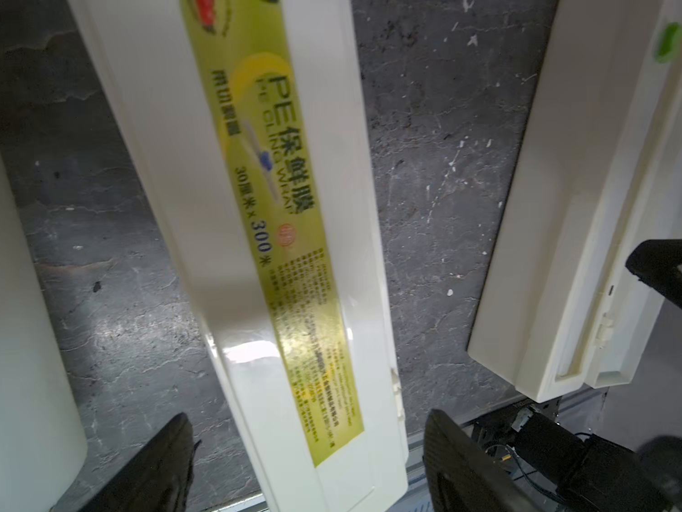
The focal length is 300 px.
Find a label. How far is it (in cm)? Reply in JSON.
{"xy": [235, 29], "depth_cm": 8.7}
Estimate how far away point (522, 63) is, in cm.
27.3
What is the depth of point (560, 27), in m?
0.27
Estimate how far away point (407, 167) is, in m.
0.24
